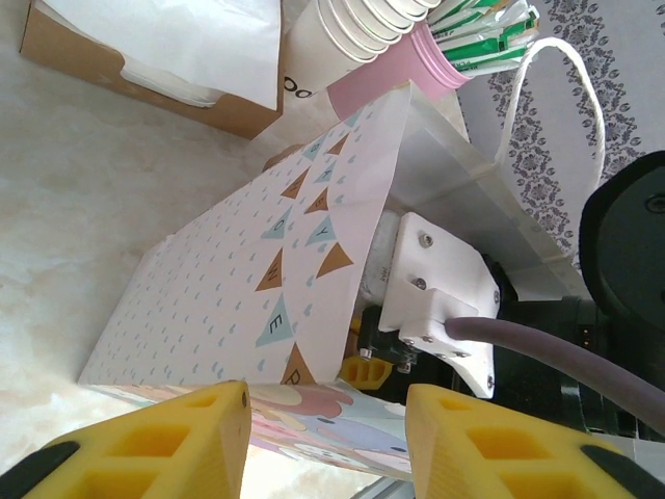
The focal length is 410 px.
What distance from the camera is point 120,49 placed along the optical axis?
0.313 metres

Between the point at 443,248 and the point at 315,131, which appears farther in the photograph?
the point at 315,131

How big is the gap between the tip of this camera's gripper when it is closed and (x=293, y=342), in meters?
0.024

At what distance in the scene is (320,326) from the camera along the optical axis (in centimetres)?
10.8

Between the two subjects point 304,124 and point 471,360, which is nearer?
point 471,360

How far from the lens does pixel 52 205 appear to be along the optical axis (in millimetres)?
301

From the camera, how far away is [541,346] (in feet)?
0.315

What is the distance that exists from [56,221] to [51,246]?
0.020 m

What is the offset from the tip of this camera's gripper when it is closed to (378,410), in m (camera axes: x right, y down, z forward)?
(0.013, 0.008, 0.015)

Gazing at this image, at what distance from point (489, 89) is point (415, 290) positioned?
0.817m

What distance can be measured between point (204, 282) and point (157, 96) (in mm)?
242

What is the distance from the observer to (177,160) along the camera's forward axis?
37.5 centimetres

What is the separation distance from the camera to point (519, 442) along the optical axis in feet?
0.230

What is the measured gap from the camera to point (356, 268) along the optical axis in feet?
0.348

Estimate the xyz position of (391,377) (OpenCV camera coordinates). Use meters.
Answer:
(0.026, 0.049, 0.160)

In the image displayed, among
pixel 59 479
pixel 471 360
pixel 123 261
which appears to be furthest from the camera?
pixel 123 261

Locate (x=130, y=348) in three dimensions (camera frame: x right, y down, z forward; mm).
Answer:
(-110, 54, 228)

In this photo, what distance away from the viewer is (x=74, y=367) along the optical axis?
11.27 inches

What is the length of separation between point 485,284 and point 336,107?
0.422 meters

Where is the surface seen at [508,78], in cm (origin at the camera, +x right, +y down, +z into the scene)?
(35.6, -33.9, 78.9)

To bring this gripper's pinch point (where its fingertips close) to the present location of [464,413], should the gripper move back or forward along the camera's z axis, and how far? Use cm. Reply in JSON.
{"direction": "back", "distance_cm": 1.9}

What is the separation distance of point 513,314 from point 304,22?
355 millimetres

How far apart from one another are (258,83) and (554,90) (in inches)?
23.81

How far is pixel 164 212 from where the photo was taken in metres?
0.356

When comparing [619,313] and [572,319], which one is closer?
[619,313]

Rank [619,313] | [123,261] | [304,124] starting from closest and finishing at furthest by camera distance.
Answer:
[619,313], [123,261], [304,124]

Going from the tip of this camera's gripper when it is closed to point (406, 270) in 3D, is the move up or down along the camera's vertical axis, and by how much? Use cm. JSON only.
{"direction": "up", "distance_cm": 2.8}
